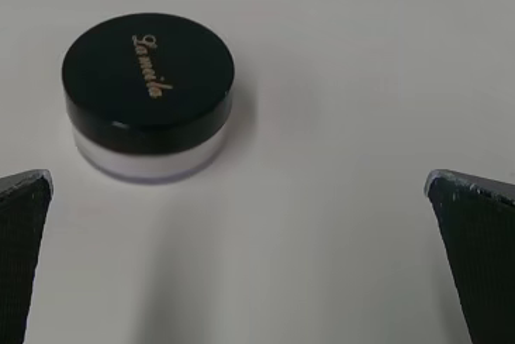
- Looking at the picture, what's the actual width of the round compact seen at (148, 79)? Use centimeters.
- 4.9cm.
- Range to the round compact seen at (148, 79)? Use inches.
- 6.7in.
